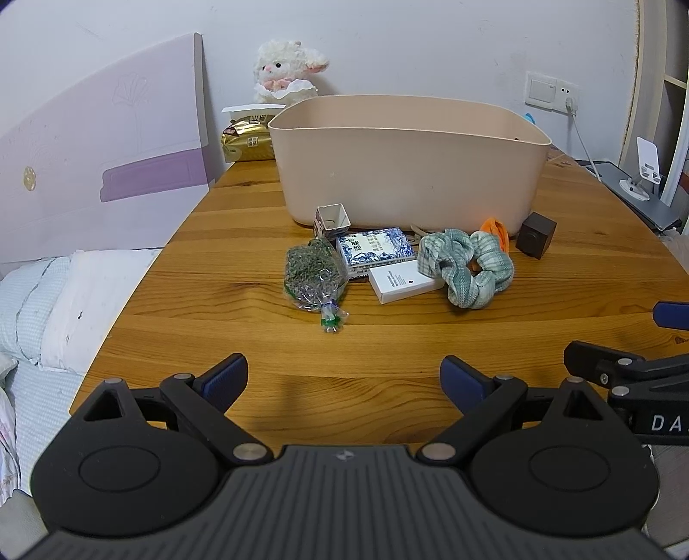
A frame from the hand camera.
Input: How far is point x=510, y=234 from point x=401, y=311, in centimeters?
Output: Roughly 16.5 centimeters
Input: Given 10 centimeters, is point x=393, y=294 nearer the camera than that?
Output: Nope
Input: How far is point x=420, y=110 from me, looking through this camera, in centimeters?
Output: Roughly 40.9 centimeters
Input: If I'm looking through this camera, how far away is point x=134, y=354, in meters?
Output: Roughly 0.230 meters
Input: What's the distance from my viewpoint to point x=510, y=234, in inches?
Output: Roughly 12.5 inches
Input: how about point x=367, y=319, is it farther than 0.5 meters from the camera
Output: Nope
